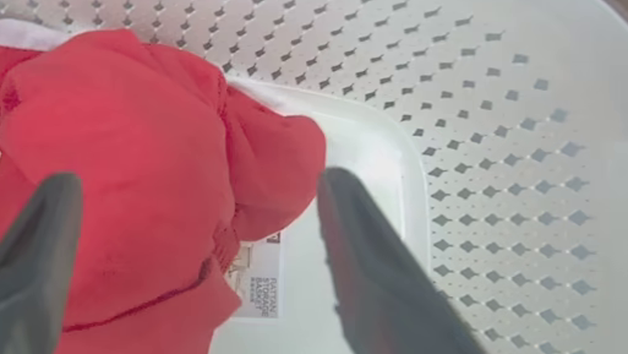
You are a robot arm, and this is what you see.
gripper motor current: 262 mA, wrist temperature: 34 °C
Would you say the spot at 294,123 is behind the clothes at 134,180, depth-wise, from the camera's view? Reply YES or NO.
YES.
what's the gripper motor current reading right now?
the gripper motor current is 262 mA.
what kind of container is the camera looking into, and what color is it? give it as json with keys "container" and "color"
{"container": "basket", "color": "white"}
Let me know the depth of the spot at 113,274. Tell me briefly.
Approximately 18.2 centimeters.
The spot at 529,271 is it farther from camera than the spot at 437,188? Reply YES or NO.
NO.
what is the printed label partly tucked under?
the red fabric
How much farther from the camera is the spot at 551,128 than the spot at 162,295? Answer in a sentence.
The gap is 6.1 centimeters.
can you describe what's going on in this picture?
the camera looks down into a white plastic basket with small diamond-shaped holes in its sides. a crumpled piece of red fabric lies on the left, partly covering a printed label on the bottom. two dark gripper fingers reach in from the lower part of the view.
